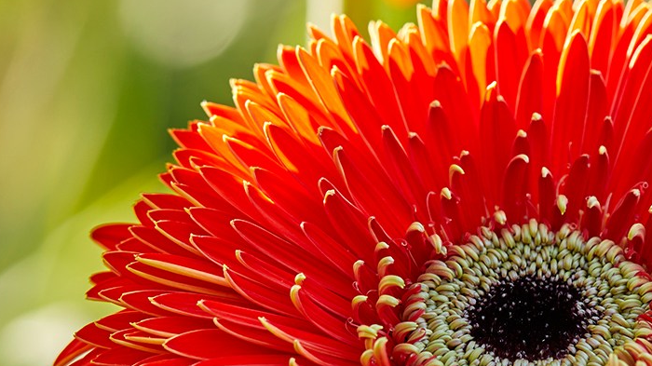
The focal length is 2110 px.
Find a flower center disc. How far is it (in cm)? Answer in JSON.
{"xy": [528, 305], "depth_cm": 23.7}
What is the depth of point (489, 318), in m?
0.234
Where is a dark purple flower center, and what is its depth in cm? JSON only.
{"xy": [530, 318], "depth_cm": 23.8}
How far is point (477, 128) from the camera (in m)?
0.220
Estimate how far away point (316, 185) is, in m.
0.214
